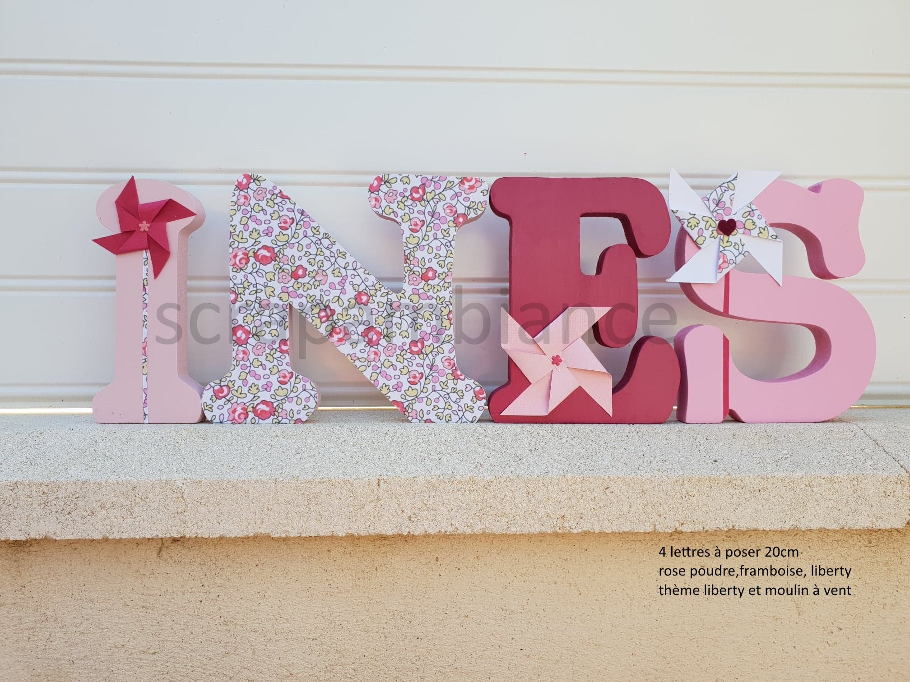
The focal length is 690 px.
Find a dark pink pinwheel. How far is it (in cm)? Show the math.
Pixel: (144, 225)
Endpoints: (112, 253), (173, 199)
Apparent size = √((173 - 112)² + (253 - 199)²) = 81 px
Real size ≈ 6.5 cm
Distance from the camera = focal length · real size / apparent size = 690 · 6.5 / 81 = 55.4 cm
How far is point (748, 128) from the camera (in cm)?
64.0
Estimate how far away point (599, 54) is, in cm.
63.3
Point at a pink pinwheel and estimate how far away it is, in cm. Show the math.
Pixel: (557, 362)
Endpoints: (503, 349), (611, 377)
Apparent size = √((611 - 503)² + (377 - 349)²) = 112 px
Real size ≈ 9.0 cm
Distance from the camera = focal length · real size / apparent size = 690 · 9.0 / 112 = 55.4 cm
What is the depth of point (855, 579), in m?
0.533
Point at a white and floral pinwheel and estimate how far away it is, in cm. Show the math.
Pixel: (725, 228)
Endpoints: (673, 169), (777, 283)
Apparent size = √((777 - 673)² + (283 - 169)²) = 154 px
Real size ≈ 12.6 cm
Distance from the camera = focal length · real size / apparent size = 690 · 12.6 / 154 = 56.5 cm
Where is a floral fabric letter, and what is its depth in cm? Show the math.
Pixel: (346, 302)
Endpoints: (206, 386), (482, 212)
Apparent size = √((482 - 206)² + (386 - 212)²) = 326 px
Real size ≈ 26.3 cm
Distance from the camera = focal length · real size / apparent size = 690 · 26.3 / 326 = 55.7 cm
